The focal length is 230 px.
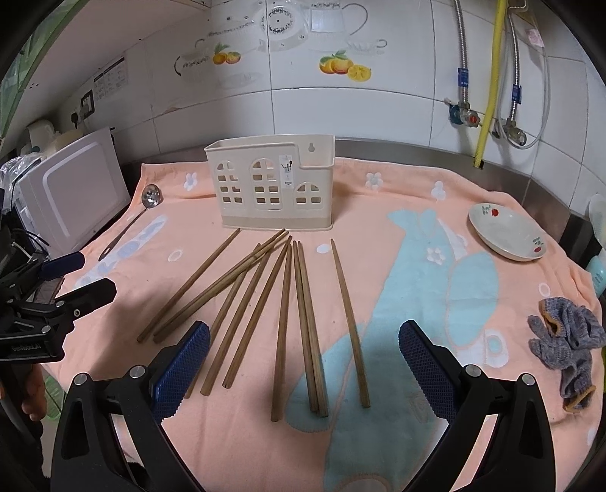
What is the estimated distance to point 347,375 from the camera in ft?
0.628

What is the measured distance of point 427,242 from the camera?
0.337m

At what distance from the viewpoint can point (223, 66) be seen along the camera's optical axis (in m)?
0.345

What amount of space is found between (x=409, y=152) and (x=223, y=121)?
1.326ft

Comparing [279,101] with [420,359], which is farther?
[279,101]

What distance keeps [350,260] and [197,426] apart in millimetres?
271

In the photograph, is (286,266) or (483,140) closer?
(286,266)

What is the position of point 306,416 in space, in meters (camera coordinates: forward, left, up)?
(0.163, -0.003, -0.134)

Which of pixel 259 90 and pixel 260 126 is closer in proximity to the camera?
pixel 259 90

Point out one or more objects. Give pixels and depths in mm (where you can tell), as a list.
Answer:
- grey rag (568, 341)
- cream utensil holder (271, 184): 323 mm
- white dish (508, 237)
- slotted metal spoon (146, 204): 490 mm
- peach towel (398, 212): 409 mm

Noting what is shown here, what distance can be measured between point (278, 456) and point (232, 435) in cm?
4.3

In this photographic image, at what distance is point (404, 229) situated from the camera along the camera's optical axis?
14.38 inches

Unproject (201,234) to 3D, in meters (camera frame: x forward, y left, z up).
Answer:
(0.379, 0.176, 0.040)

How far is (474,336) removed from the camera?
0.659 ft

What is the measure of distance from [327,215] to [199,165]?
337 millimetres

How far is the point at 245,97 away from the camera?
1.292ft

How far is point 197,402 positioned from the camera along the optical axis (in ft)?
0.554

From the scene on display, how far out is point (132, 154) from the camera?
19.71 inches
